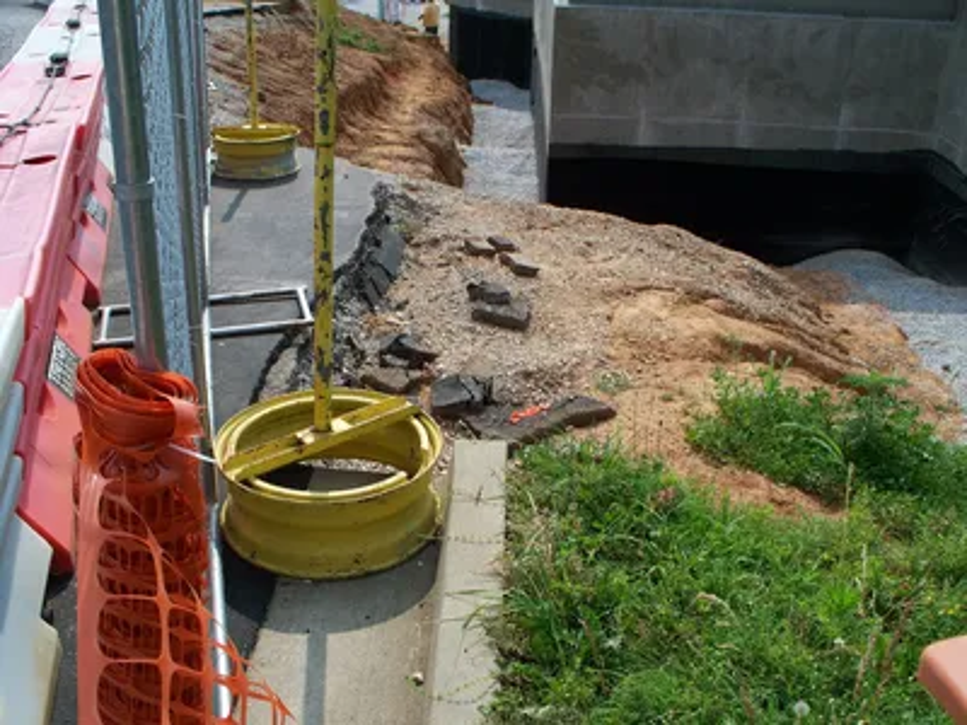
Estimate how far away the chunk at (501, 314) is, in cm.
400.0
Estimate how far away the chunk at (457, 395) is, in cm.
322.2
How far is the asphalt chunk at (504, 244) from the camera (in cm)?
496.5
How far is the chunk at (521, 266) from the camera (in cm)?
463.8
